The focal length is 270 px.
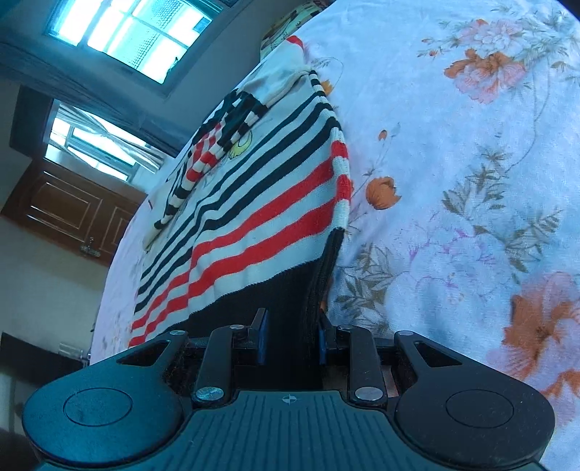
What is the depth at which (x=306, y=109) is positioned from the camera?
0.815ft

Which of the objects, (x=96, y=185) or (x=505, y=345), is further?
(x=96, y=185)

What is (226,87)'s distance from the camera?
1.70 m

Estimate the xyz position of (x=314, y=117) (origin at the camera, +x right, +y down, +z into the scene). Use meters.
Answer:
(0.021, -0.125, 0.232)

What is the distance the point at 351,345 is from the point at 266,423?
0.141ft

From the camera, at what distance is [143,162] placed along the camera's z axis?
3512 mm

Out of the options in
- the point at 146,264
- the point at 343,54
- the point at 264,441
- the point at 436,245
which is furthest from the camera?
the point at 146,264

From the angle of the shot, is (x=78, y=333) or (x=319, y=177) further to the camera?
(x=78, y=333)

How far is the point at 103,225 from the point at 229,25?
6.487 ft

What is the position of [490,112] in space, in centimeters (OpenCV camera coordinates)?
(12.2, -8.5, 11.6)

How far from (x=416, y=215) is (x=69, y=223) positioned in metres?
2.62

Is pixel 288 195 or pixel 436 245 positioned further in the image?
pixel 288 195

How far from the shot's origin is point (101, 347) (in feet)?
1.90

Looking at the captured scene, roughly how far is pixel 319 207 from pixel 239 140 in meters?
0.23

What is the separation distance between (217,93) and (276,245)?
1999 mm

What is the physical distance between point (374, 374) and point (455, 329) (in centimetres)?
6.0

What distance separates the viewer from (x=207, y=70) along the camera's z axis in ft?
5.17

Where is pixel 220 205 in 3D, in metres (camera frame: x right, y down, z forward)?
(-0.080, -0.052, 0.297)

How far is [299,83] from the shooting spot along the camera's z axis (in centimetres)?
29.0

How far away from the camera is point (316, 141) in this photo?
0.22 meters

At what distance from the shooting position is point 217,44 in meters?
1.43

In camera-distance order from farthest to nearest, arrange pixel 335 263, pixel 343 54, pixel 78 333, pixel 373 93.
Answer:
pixel 78 333
pixel 343 54
pixel 373 93
pixel 335 263

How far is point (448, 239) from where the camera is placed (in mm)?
117
